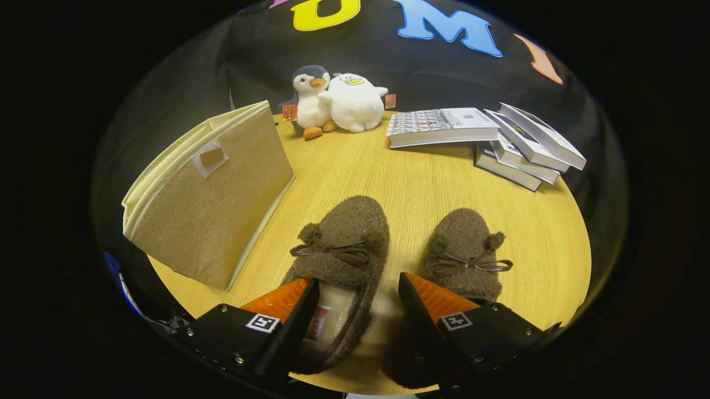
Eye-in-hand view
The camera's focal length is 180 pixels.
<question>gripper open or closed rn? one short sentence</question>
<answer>The gripper is open.</answer>
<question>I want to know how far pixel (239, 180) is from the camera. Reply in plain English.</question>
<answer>In this image, the depth of pixel (239, 180) is roughly 0.200 m.</answer>
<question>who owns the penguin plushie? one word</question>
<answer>Unknown</answer>
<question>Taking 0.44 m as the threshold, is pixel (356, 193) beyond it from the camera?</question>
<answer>No</answer>
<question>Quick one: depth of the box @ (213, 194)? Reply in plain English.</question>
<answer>The distance between the lens and the box @ (213, 194) is 0.160 m.</answer>
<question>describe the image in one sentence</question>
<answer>A fisheye view of a round wooden table with a pair of brown shoes near the gripper, a tan fabric item on the left, two plush toys at the back and books on the right, with colorful letters on a dark backdrop.</answer>
